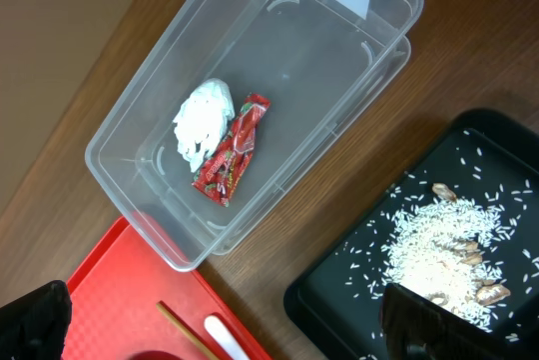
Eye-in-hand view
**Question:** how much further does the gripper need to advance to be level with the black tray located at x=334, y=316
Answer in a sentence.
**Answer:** That'd be 18.9 cm.

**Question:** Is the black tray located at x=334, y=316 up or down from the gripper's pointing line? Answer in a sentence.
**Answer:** It's down.

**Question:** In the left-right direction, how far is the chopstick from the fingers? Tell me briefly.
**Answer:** 3.9 cm left, roughly.

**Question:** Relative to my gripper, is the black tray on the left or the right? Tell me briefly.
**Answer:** Right for the black tray.

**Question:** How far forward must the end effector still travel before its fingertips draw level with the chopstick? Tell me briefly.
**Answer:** Estimated 21.6 cm.

